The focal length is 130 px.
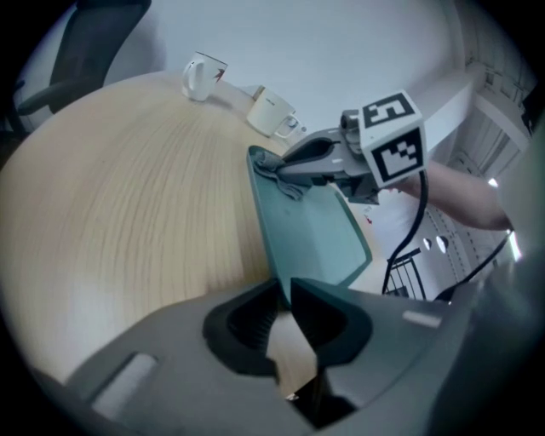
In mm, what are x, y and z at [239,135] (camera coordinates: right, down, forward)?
(-65, -155, 216)

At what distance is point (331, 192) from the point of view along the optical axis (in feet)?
1.189

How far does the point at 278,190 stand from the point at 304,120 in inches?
34.89

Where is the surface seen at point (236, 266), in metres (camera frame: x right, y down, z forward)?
(-0.030, 0.040, 0.098)

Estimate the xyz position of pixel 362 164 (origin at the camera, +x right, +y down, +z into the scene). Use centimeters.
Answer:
(9.8, -5.8, 12.0)

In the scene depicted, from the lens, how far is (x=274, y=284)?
10.0cm

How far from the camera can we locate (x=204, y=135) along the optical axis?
0.155 m

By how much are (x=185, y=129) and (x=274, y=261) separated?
209 mm

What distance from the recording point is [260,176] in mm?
179

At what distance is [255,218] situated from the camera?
0.453 feet

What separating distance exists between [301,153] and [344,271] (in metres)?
0.206

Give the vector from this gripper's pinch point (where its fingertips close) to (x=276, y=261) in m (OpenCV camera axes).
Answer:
(-0.005, -0.007, 0.018)

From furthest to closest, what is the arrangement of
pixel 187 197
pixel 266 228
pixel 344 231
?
pixel 344 231
pixel 266 228
pixel 187 197

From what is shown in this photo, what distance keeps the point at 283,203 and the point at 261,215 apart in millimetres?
53

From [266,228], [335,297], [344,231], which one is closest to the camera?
[335,297]

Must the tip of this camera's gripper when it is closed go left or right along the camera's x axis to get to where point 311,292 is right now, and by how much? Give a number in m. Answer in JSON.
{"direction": "right", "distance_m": 0.018}

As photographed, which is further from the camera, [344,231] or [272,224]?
[344,231]

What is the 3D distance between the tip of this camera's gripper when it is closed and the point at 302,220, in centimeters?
9.9

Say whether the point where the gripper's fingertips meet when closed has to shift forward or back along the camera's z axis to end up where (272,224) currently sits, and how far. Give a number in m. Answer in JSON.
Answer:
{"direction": "forward", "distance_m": 0.042}

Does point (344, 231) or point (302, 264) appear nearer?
point (302, 264)

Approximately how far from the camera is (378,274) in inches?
13.17

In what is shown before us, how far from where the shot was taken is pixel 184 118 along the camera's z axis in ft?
0.477

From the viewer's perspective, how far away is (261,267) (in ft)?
0.372

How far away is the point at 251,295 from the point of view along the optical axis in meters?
0.077

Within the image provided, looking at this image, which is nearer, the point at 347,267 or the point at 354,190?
the point at 354,190

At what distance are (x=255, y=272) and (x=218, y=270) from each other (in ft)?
0.104

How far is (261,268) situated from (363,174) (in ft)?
0.471
